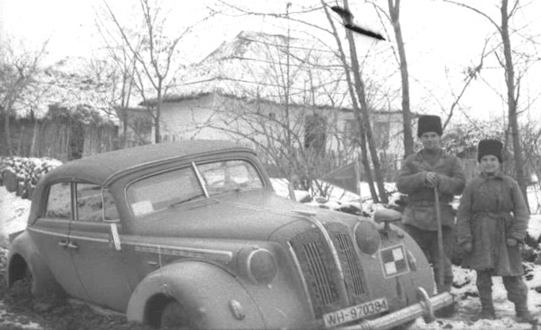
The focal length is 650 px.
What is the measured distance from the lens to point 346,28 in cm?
904

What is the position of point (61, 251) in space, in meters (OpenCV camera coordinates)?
(-1.83, 0.76, 5.72)

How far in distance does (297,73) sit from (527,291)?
5663 millimetres

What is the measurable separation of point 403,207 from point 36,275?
4.23m

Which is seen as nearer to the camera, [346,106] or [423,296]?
[423,296]

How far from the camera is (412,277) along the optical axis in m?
4.69

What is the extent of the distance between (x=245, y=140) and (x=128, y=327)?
796 cm

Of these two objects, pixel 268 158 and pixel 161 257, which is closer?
pixel 161 257

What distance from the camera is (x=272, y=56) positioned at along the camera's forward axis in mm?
10633

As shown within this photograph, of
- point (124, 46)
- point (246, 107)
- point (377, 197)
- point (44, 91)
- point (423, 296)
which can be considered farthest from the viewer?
point (44, 91)

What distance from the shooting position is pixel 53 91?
21.3 meters

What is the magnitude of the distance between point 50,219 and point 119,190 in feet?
4.42

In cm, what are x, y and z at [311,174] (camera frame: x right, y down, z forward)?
(63, 15, 1006)

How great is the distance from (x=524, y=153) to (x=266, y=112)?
13.4 ft

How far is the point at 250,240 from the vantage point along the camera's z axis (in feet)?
14.0

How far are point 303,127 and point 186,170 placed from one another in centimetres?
565

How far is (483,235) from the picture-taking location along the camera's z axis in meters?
5.43

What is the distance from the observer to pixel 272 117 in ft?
33.4

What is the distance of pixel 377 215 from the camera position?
4.82m

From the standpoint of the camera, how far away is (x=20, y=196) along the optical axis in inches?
518

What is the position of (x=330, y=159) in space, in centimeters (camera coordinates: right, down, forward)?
(100, -9, 1092)

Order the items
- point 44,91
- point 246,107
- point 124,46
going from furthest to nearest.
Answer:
point 44,91, point 124,46, point 246,107

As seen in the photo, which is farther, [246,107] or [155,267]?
[246,107]
